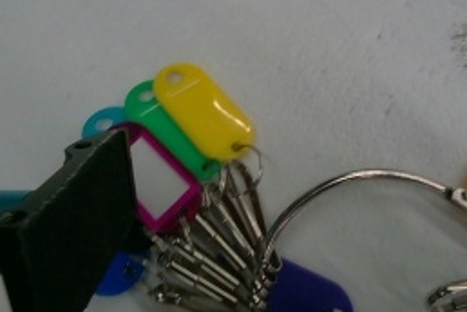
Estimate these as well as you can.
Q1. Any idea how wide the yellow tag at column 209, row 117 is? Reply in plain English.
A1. Roughly 0.021 m.

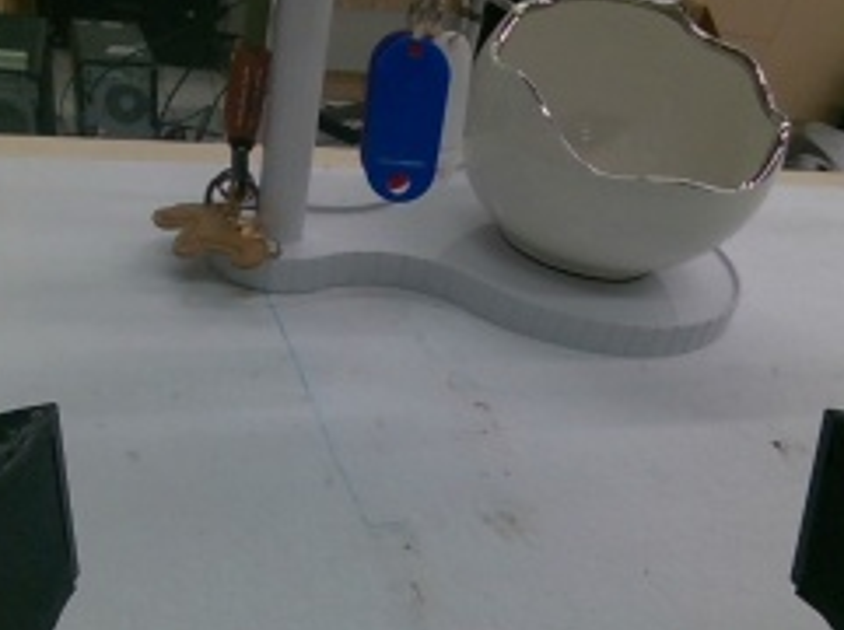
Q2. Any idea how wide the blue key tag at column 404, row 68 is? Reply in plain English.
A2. Roughly 0.027 m.

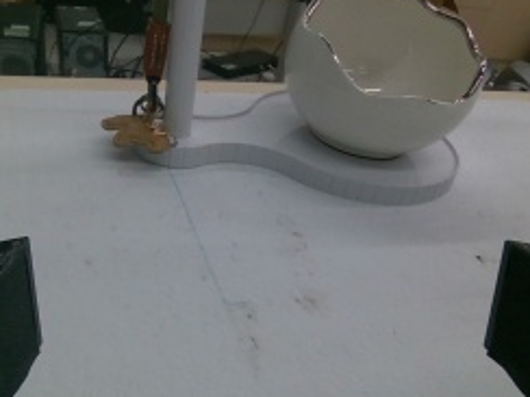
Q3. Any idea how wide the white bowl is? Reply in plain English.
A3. Roughly 0.125 m.

